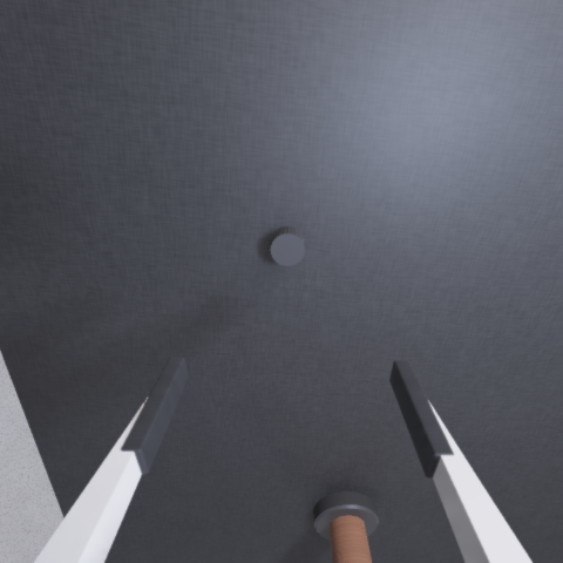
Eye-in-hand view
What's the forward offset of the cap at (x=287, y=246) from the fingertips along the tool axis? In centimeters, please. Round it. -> 14
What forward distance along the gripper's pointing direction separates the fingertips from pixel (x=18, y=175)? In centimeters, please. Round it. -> 16
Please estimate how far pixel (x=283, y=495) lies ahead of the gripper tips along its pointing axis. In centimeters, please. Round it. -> 15
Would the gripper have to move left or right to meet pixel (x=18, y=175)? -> left
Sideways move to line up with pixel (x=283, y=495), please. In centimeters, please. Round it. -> 1 left
